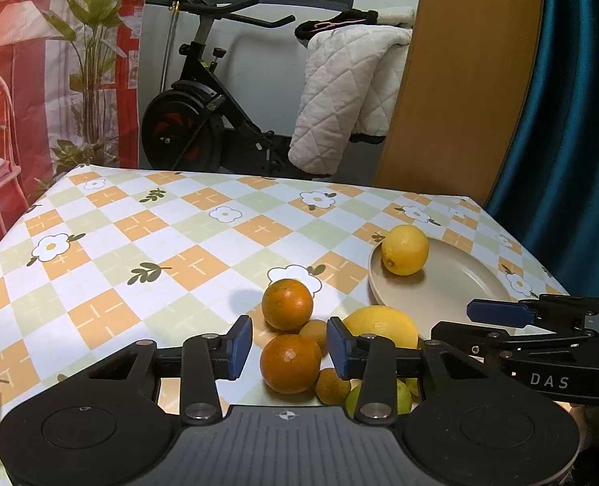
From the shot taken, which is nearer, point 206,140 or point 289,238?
point 289,238

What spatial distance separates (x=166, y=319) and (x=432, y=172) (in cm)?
68.0

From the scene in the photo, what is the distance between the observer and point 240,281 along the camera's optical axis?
0.291m

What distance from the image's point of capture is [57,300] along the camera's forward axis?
8.40 inches

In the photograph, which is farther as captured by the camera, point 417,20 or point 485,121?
point 485,121

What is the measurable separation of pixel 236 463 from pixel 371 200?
1.629 ft

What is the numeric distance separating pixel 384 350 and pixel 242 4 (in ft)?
3.257

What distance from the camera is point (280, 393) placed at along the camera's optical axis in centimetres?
20.0

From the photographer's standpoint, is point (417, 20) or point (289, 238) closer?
point (289, 238)

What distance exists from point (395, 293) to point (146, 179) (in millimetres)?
410

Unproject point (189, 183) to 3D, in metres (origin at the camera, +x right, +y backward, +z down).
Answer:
(-0.175, -0.449, -0.097)

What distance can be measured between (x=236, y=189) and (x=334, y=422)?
428 millimetres

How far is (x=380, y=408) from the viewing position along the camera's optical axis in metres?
0.058

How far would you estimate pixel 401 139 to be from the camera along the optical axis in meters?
0.669

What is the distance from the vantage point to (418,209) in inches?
20.28

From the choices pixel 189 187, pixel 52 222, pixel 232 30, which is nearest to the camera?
pixel 52 222

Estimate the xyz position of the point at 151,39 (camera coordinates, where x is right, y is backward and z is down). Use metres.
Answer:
(-0.716, -1.089, -1.022)

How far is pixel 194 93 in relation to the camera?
1.046 meters

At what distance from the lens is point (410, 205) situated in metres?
0.528

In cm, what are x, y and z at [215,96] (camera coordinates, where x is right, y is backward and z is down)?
(-32.6, -105.1, -58.5)

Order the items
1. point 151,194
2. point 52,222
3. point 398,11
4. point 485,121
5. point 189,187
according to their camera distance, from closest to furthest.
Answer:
point 52,222, point 151,194, point 189,187, point 485,121, point 398,11

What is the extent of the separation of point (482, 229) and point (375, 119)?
478 mm

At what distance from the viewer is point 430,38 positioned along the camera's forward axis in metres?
0.515
